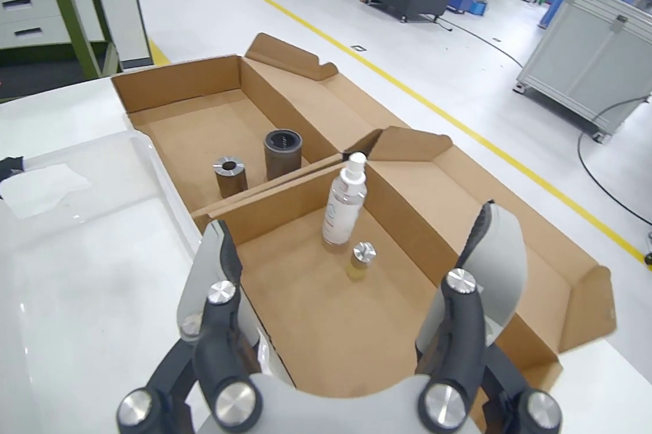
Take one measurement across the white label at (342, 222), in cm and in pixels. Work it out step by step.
True size ≈ 3.7 cm
Edge pixels: (324, 216), (353, 226)
Size in pixels = √((353 - 324)² + (226 - 216)²) = 31 px
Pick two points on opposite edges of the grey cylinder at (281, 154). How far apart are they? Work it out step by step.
True size ≈ 4.8 cm
Edge pixels: (265, 154), (301, 154)
Size in pixels = 301 - 265 = 36 px
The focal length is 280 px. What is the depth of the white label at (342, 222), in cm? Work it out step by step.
Distance = focal length × true size / size in pixels = 280 × 3.7 / 31 = 33.4 cm
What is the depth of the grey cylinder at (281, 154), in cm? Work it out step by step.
Distance = focal length × true size / size in pixels = 280 × 4.8 / 36 = 37.3 cm
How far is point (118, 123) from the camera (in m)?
0.443
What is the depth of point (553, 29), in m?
2.226
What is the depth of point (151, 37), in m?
1.889
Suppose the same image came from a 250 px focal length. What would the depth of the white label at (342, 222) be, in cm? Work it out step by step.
Distance = focal length × true size / size in pixels = 250 × 3.7 / 31 = 29.8 cm
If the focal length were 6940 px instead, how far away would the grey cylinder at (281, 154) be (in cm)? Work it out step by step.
Distance = focal length × true size / size in pixels = 6940 × 4.8 / 36 = 925.3 cm
